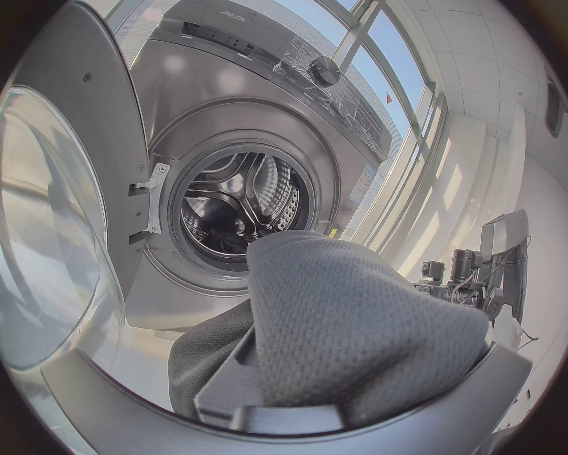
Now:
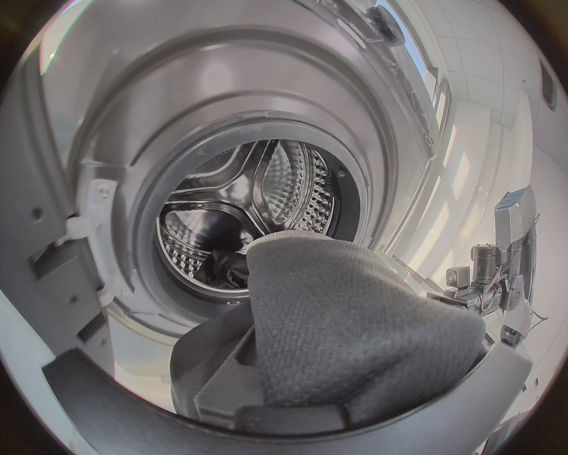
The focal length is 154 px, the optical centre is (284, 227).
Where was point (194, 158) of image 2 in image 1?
[210, 159]
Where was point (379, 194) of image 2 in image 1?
[327, 187]
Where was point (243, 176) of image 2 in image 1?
[239, 174]
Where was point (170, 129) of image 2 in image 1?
[201, 144]
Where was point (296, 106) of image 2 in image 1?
[262, 134]
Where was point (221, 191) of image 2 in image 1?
[222, 184]
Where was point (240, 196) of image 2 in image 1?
[236, 190]
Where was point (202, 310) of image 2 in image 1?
[200, 257]
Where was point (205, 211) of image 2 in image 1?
[208, 199]
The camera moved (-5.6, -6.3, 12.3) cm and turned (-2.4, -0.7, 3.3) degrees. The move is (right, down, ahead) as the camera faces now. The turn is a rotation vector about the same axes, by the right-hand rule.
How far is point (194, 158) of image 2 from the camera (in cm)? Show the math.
In image 1: (210, 159)
Lens distortion: too large to triangulate
Depth by eye ≈ 9.6 cm
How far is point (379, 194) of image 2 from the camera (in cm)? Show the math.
In image 1: (327, 187)
Lens distortion: too large to triangulate
Depth by eye ≈ 22.7 cm
